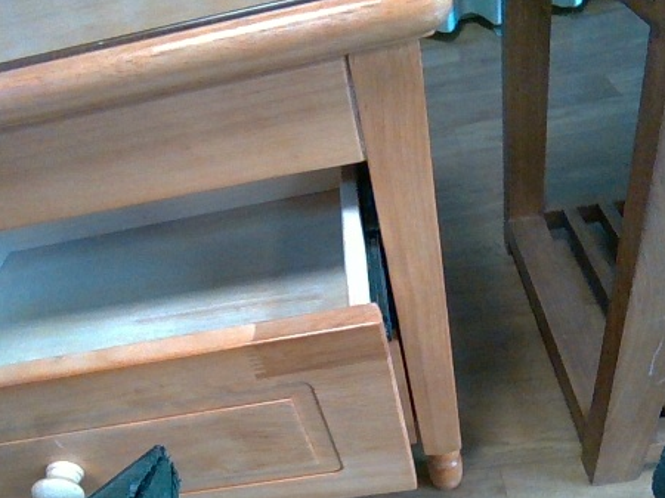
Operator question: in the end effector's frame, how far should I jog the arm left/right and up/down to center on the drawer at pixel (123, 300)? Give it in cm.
19.5 left / 14.7 down
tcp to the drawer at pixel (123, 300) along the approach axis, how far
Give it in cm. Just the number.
34.5
